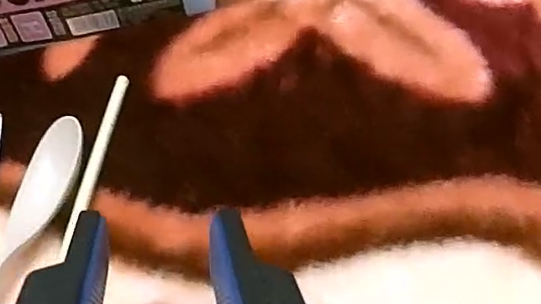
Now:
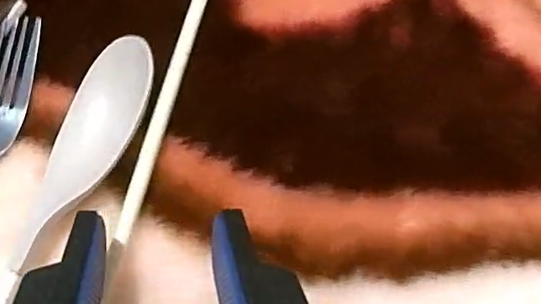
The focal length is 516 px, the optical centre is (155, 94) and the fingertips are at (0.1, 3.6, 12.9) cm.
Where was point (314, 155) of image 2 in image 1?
[214, 186]
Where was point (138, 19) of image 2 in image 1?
[73, 104]
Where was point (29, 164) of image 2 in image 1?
out of view
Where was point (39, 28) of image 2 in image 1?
[1, 122]
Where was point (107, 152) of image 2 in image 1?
[50, 207]
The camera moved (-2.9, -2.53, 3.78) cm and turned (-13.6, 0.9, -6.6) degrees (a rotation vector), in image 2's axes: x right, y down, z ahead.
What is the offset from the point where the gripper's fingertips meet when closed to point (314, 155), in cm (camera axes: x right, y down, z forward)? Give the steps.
Match in image 1: (214, 186)
Lens distortion: small
Corrected for the turn = (214, 186) rotated by (13.6, -0.9, 6.6) degrees = (201, 68)
Disparity in x = 201 - 314 = -113 px
Pixels from centre = 201 - 155 = 46 px
Depth = (focal length * move right - pixels from centre * move ahead) / disparity = (516 * (-2.9) - 46 * 3.78) / (-113) = (-1496.4 - 173.88) / (-113) = -1670.28 / (-113) = 14.8 cm
Right of the camera = (x - centre x) * depth / focal length = (314 - 155) * 14.8 / 516 = 4.6 cm
Down from the camera = (y - centre y) * depth / focal length = (155 - 94) * 14.8 / 516 = 1.7 cm
Offset = (right, down, depth) - fingertips = (4.6, 1.7, 14.8) - (0.1, 3.6, 12.9) = (4.5, -1.9, 1.9) cm
Would the fingertips close on that exact spot? no
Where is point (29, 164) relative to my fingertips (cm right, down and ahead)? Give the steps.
Match in image 1: out of view, so can't triangulate
Estimated depth ~ 16.1 cm
Right of the camera = (x - centre x) * depth / focal length = (29 - 155) * 16.1 / 516 = -3.9 cm
Down from the camera = (y - centre y) * depth / focal length = (164 - 94) * 16.1 / 516 = 2.2 cm
Offset = (right, down, depth) - fingertips = (-3.9, 2.2, 16.1) - (0.1, 3.6, 12.9) = (-4.0, -1.4, 3.2) cm
Would the fingertips close on that exact spot? no
